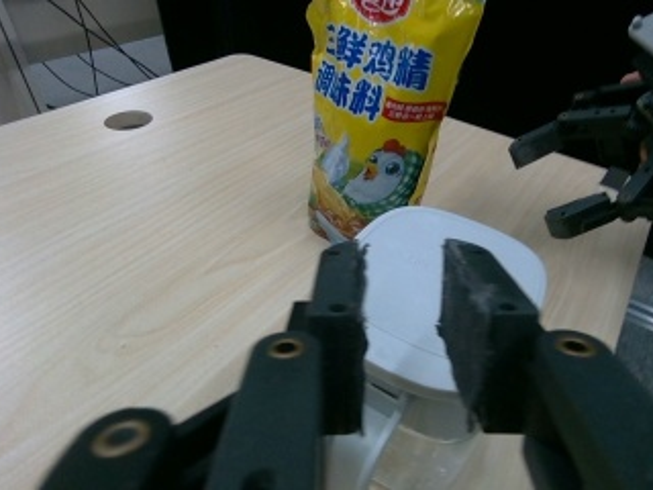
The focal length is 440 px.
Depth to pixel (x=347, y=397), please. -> 8.1 centimetres.
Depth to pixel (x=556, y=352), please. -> 6.5 centimetres.
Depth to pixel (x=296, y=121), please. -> 52.5 centimetres.
